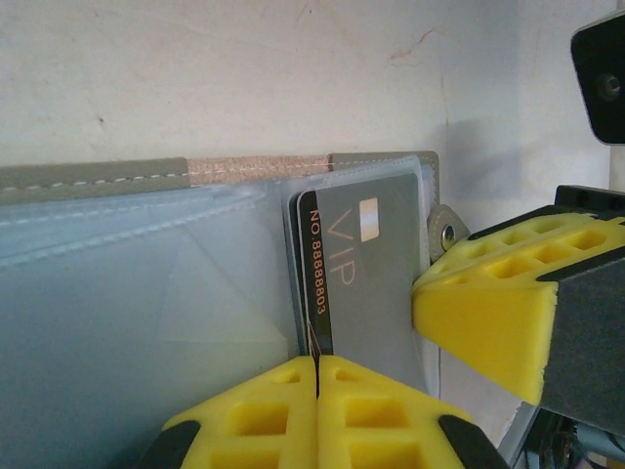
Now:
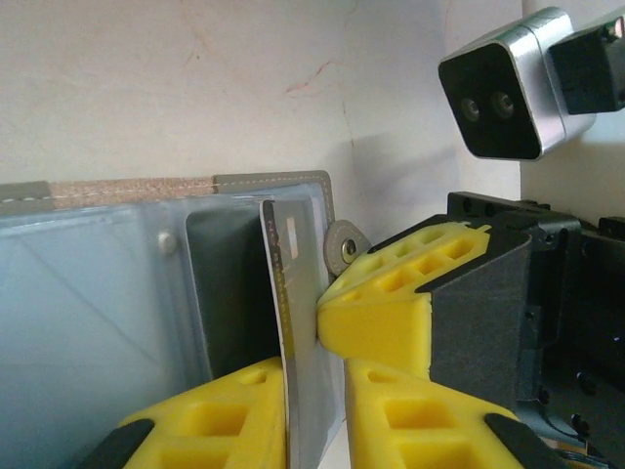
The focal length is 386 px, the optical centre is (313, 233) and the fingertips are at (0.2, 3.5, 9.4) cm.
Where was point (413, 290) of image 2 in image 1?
[534, 278]
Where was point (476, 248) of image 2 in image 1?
[611, 240]
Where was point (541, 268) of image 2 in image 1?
out of view
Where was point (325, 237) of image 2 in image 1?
[428, 221]
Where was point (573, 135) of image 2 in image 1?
out of view
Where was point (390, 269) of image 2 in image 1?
[499, 256]
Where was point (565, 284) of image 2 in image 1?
out of view
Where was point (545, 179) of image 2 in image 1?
out of view
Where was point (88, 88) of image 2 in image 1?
[205, 35]
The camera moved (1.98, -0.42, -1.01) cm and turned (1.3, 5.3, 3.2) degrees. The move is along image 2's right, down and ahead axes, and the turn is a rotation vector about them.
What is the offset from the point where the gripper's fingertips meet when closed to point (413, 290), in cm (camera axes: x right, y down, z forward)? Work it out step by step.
Match in image 1: (534, 278)
Lens distortion: small
Corrected for the turn = (534, 278) rotated by (-1.3, -5.3, -3.2) degrees = (492, 274)
Shift in x = 492 - 413 = 79 px
Pixels from centre = 492 - 313 = 179 px
Depth = (focal length * move right - pixels from centre * move ahead) / shift = (386 * 1.98 - 179 * (-1.01)) / 79 = (764.28 - (-180.79)) / 79 = 945.07 / 79 = 12.0 cm
Right of the camera = (x - centre x) * depth / focal length = (413 - 313) * 12.0 / 386 = 3.1 cm
Down from the camera = (y - centre y) * depth / focal length = (290 - 233) * 12.0 / 386 = 1.8 cm
Offset = (right, down, depth) - fingertips = (3.1, 1.8, 12.0) - (0.2, 3.5, 9.4) = (2.9, -1.7, 2.6) cm
Between the fingers? no
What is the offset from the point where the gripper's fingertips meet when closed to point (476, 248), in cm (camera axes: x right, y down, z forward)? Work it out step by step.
Match in image 1: (611, 240)
Lens distortion: small
Corrected for the turn = (611, 240) rotated by (-1.3, -5.3, -3.2) degrees = (558, 233)
Shift in x = 558 - 476 = 82 px
Pixels from centre = 558 - 313 = 245 px
Depth = (focal length * move right - pixels from centre * move ahead) / shift = (386 * 1.98 - 245 * (-1.01)) / 82 = (764.28 - (-247.45)) / 82 = 1011.73 / 82 = 12.3 cm
Right of the camera = (x - centre x) * depth / focal length = (476 - 313) * 12.3 / 386 = 5.2 cm
Down from the camera = (y - centre y) * depth / focal length = (248 - 233) * 12.3 / 386 = 0.5 cm
Offset = (right, down, depth) - fingertips = (5.2, 0.5, 12.3) - (0.2, 3.5, 9.4) = (5.0, -3.0, 2.9) cm
Between the fingers? no
